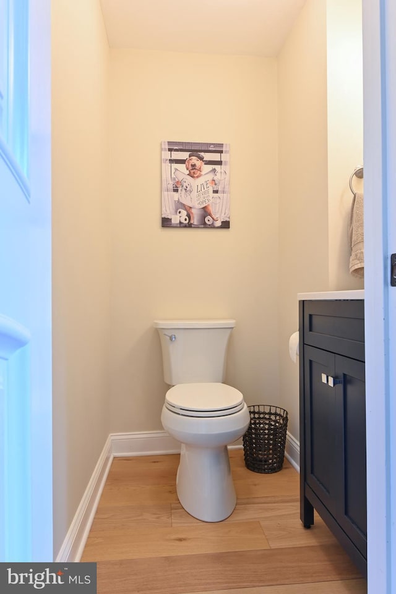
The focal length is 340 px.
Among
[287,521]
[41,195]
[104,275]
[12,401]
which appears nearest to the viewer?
[12,401]

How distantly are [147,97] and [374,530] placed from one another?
7.50 feet

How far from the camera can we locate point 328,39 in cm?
156

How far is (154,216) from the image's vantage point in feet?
6.90

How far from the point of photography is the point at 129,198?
2.09 m

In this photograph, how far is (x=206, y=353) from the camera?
1.93 metres

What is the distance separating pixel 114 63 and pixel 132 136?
443mm

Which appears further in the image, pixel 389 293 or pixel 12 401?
pixel 389 293

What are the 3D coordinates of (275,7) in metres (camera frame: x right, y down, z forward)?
(0.40, -1.52, 1.79)

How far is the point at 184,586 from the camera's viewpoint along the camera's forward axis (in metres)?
1.09

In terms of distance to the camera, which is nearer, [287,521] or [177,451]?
[287,521]

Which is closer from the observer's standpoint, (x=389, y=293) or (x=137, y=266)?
(x=389, y=293)

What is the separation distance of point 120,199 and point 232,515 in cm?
176

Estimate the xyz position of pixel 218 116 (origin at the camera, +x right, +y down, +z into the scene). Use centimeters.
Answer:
(13, -113, 214)

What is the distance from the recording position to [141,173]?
6.88 ft

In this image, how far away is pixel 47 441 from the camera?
523 millimetres

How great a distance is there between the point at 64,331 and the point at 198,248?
3.86 feet

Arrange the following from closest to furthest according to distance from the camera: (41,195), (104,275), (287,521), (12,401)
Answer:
(12,401), (41,195), (287,521), (104,275)

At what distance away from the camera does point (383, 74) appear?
1.97 feet

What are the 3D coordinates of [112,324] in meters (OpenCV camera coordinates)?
(-0.51, 0.17, 2.07)

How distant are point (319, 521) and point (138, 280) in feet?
4.95

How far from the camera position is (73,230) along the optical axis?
125 cm

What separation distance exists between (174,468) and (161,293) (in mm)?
992
